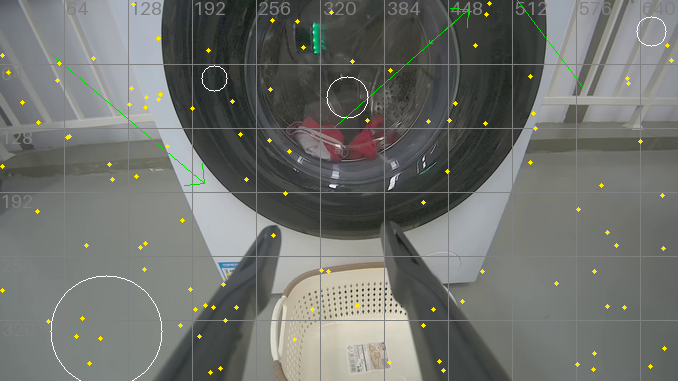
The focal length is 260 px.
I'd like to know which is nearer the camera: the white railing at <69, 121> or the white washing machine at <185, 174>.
the white washing machine
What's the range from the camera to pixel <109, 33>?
about 84.9 cm
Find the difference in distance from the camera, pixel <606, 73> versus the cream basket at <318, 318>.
about 50.0 cm
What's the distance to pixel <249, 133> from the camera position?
about 37.1 cm
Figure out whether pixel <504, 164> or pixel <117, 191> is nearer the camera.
pixel <504, 164>
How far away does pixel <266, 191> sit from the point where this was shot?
about 39.5 cm
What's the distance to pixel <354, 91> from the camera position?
about 42.8 cm
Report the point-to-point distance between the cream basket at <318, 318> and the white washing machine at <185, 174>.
about 37.1 cm
